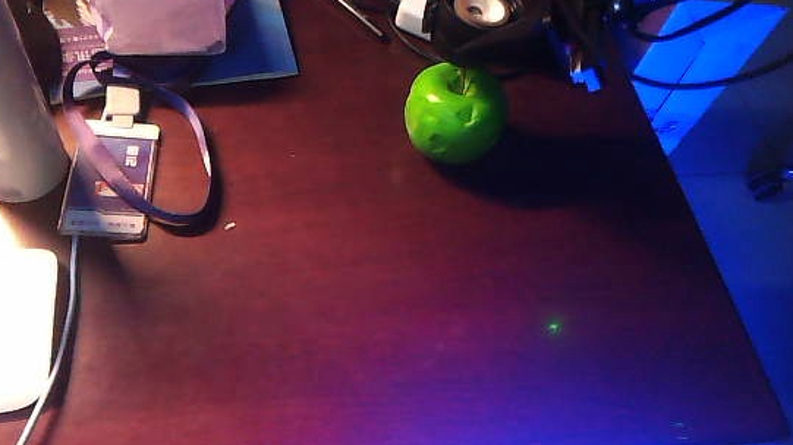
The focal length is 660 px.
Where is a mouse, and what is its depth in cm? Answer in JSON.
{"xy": [2, 356], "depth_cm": 42.9}
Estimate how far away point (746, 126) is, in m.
1.72
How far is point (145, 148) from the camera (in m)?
0.54
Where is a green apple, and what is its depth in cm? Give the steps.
Position in the image: (455, 107)
Endpoints: (405, 105), (504, 123)
Apparent span = √((504 - 405)² + (123 - 105)²) = 101 px
Real span ≈ 7.8 cm
Depth = focal length × real span / apparent span = 660 × 7.8 / 101 = 51.0 cm
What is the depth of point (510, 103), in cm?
60.3
